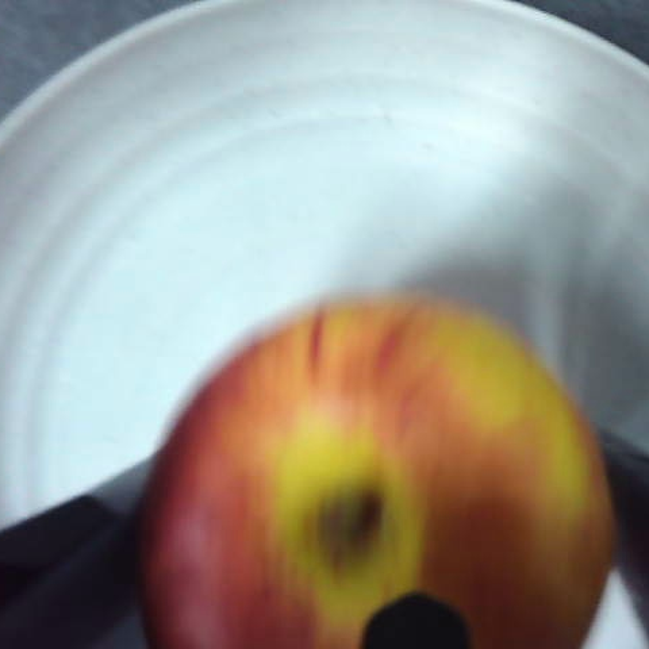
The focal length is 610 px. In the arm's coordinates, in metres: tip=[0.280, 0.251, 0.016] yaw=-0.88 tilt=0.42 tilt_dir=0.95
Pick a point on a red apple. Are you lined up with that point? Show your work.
Red apple: pixel (375, 487)
Going straight down, the gripper lands at: (405, 440)
Error right in the picture: about 0.002 m
Error up in the picture: about 0.002 m
Picture right, in the arm's axes = (cos(yaw), sin(yaw)) = (cos(-0.88), sin(-0.88)) = (0.637, -0.771)
Picture up, in the arm's axes = (-sin(yaw), cos(yaw)) = (0.771, 0.637)
Move = error right * picture right + error up * picture up = 0.002 * (0.637, -0.771) + 0.002 * (0.771, 0.637) = (0.003, 0.000) m
New position = tip + move = (0.280, 0.251) + (0.003, 0.000) = (0.283, 0.251) m
Length of the move = sqrt(0.003^2 + 0.000^2) = 0.003 m
Lined up (within 0.02 m)? 0.003 < 0.02, so yes
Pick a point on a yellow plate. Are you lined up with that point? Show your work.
Yellow plate: pixel (233, 203)
Going straight down, the gripper lands at: (405, 440)
Error right in the picture: about -0.038 m
Error up in the picture: about 0.051 m
Picture right, in the arm's axes = (cos(yaw), sin(yaw)) = (cos(-0.88), sin(-0.88)) = (0.637, -0.771)
Picture up, in the arm's axes = (-sin(yaw), cos(yaw)) = (0.771, 0.637)
Move = error right * picture right + error up * picture up = -0.038 * (0.637, -0.771) + 0.051 * (0.771, 0.637) = (0.015, 0.062) m
New position = tip + move = (0.280, 0.251) + (0.015, 0.062) = (0.295, 0.313) m
Length of the move = sqrt(0.015^2 + 0.062^2) = 0.064 m
Lined up (within 0.02 m)? 0.064 >= 0.02, so no
